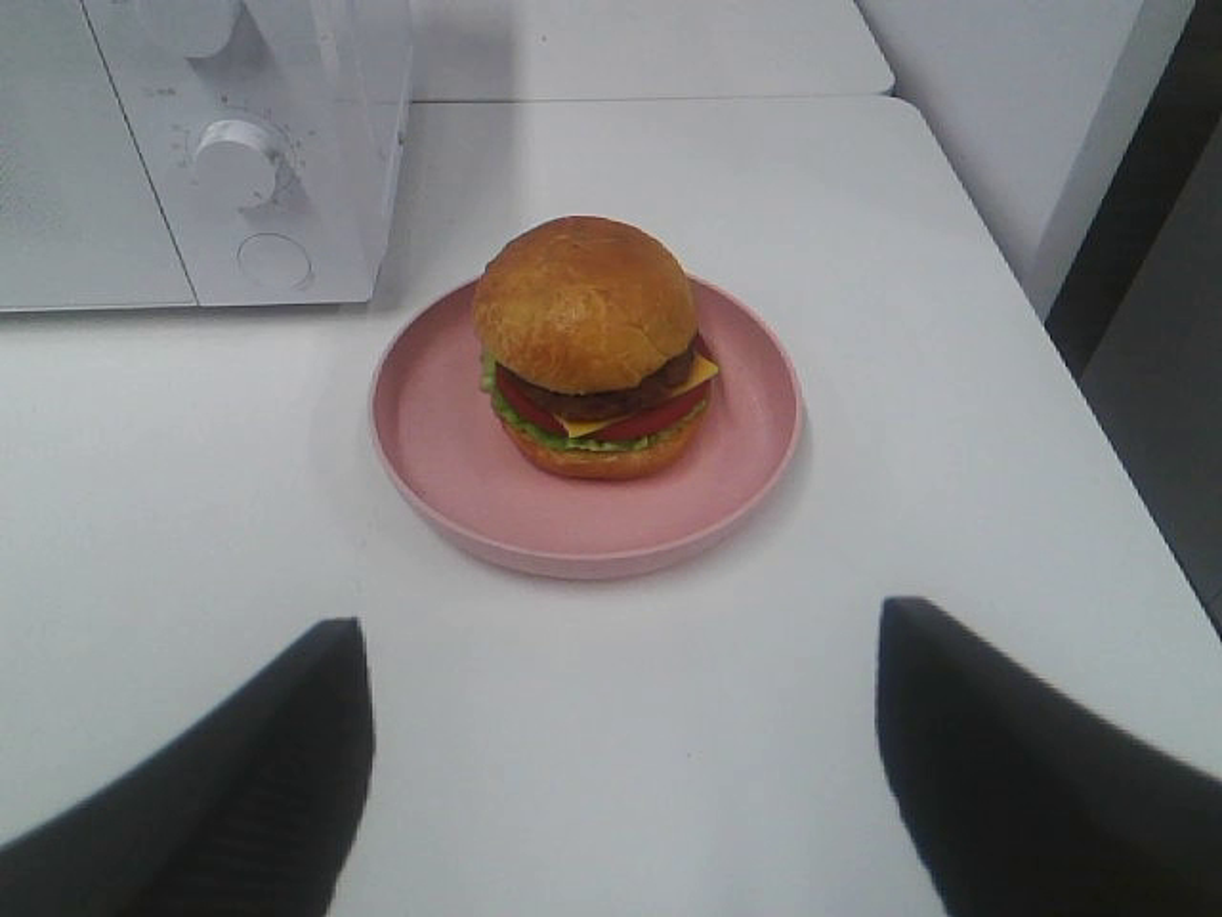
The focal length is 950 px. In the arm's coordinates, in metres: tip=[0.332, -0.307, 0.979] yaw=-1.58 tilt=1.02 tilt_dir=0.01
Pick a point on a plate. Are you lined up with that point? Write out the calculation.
Plate: pixel (442, 438)
Where the gripper would land if it went straight down: below the image
Gap right in the image: about -0.081 m
Gap up in the image: about 0.231 m
Image right, in the arm's axes = (cos(yaw), sin(yaw)) = (cos(-1.58), sin(-1.58)) = (-0.009, -1.000)
Image up, in the arm's axes = (-sin(yaw), cos(yaw)) = (1.000, -0.009)
Move = gap right * image right + gap up * image up = -0.081 * (-0.009, -1.000) + 0.231 * (1.000, -0.009) = (0.232, 0.079) m
Goal = tip + move = (0.332, -0.307) + (0.232, 0.079) = (0.564, -0.228) m
Length of the move = sqrt(0.232^2 + 0.079^2) = 0.245 m
Lined up (within 0.02 m)? 0.245 >= 0.02, so no
